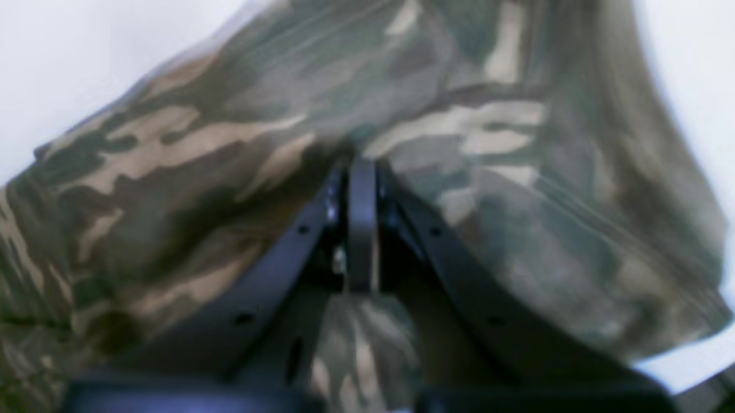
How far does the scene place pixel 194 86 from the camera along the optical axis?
157 mm

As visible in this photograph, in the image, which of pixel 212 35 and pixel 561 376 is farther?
pixel 212 35

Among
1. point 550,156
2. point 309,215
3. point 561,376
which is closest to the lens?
point 561,376

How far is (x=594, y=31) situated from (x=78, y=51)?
0.26 m

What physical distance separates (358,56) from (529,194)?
0.321 ft

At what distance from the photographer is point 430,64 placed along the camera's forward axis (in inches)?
5.34

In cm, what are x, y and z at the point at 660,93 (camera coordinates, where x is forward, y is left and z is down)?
(14.1, -13.3, -5.2)

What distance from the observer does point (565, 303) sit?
15.0 cm

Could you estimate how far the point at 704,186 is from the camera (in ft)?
0.47

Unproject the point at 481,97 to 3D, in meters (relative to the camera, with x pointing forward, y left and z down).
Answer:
(0.137, -0.049, -0.048)

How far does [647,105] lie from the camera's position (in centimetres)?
14.1

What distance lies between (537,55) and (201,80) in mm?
159

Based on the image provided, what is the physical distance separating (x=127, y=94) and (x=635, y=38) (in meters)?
0.24

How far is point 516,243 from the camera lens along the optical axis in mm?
145

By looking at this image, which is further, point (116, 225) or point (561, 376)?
point (116, 225)

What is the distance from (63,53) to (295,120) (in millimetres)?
145

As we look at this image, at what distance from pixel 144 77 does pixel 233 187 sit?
3.04 inches

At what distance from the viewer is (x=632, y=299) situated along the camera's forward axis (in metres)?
0.15

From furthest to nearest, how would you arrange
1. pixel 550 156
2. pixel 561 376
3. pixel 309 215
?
pixel 550 156 → pixel 309 215 → pixel 561 376

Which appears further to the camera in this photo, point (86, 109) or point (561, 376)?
point (86, 109)

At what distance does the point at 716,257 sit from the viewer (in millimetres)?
144

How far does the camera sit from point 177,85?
0.16 meters

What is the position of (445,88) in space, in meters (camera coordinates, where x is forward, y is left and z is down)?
(0.138, -0.034, -0.052)
